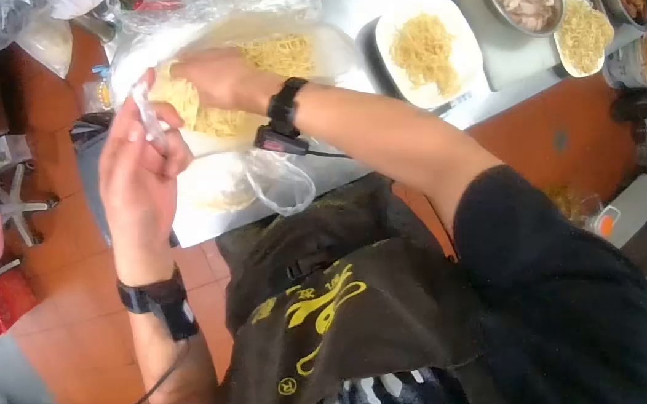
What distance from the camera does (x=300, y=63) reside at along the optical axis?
638mm

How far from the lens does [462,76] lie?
0.73 metres

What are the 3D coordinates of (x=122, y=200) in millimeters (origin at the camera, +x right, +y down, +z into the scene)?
(-159, 2, 271)

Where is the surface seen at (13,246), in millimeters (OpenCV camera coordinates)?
(-1477, 280, 1378)

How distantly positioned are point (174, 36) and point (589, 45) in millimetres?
945

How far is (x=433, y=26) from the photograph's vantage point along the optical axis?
0.65m

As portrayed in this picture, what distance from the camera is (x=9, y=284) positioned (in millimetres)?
1302

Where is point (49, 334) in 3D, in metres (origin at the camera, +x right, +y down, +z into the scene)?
(-1.275, 0.704, 1.396)

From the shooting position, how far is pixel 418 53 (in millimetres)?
670

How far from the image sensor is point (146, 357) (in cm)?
36.2

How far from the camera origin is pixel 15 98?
1250mm

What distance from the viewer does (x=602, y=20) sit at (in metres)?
0.67

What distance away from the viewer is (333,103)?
1.336ft
